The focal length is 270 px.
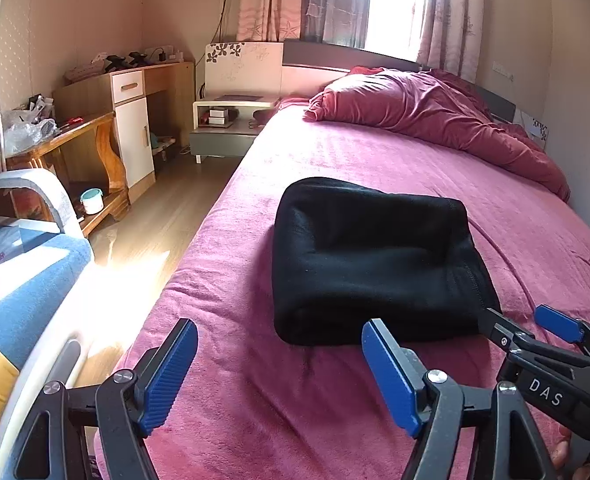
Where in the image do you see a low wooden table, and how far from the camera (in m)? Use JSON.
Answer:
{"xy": [66, 159], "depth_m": 1.012}

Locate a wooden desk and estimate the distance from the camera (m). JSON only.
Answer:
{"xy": [123, 115], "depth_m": 1.006}

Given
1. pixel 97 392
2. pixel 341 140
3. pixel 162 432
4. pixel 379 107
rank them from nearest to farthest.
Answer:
pixel 97 392
pixel 162 432
pixel 341 140
pixel 379 107

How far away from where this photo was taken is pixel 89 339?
520 mm

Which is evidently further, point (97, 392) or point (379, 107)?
point (379, 107)

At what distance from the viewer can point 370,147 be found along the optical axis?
0.790m

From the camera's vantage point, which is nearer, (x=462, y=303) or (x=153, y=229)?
(x=462, y=303)

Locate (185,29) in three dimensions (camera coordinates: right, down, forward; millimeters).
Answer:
(-771, -1567, 1421)

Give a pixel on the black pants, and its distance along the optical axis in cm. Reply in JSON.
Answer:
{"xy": [373, 260], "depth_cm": 27.4}

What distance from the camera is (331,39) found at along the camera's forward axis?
1.423m

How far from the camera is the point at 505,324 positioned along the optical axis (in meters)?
0.123

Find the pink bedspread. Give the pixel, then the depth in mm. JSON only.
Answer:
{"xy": [329, 423], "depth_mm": 190}

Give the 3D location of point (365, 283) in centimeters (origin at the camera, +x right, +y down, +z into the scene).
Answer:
(6.3, 3.9, 23.5)

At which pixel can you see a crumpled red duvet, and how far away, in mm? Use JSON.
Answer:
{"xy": [439, 115], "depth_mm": 976}

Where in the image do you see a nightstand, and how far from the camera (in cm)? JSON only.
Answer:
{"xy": [228, 124], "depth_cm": 158.9}

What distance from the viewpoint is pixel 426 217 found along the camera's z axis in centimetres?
31.3

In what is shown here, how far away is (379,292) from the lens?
0.228 metres

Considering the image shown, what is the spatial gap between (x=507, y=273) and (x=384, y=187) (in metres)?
0.313

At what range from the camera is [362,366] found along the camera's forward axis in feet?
0.775

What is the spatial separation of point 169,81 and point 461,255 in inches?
84.13

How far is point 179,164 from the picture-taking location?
169.9cm

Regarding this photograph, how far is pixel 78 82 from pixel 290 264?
4.718 feet

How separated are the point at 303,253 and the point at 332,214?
7.6 cm
